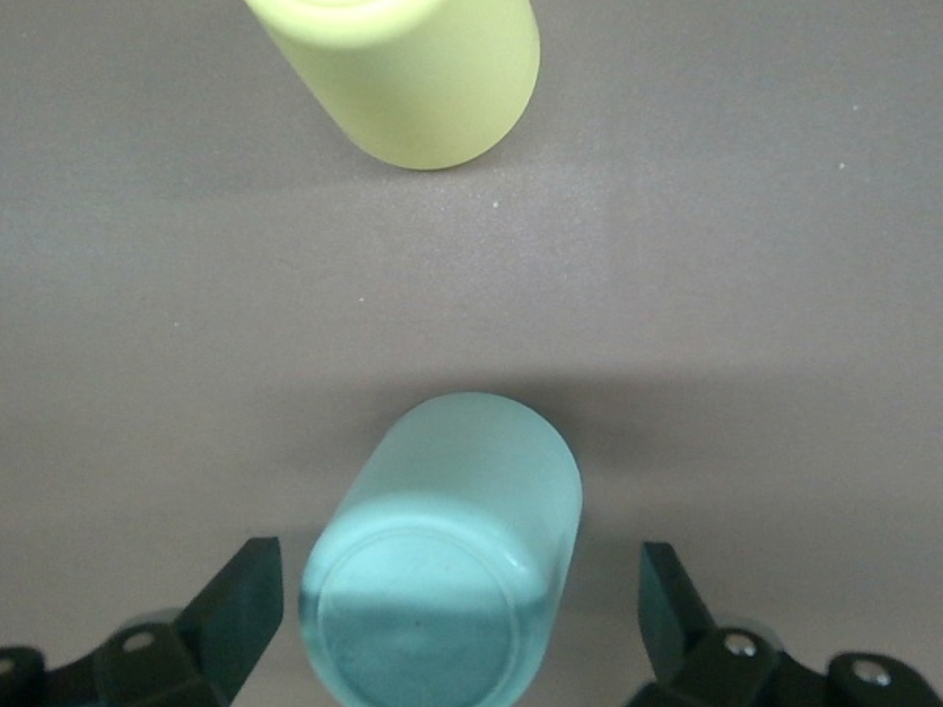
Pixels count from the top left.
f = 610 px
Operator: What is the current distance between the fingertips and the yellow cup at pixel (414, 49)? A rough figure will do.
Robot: The yellow cup at pixel (414, 49) is located 13 cm from the end effector's fingertips.
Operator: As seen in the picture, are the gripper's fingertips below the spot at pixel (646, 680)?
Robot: No.
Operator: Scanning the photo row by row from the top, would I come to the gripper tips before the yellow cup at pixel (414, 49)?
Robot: No.
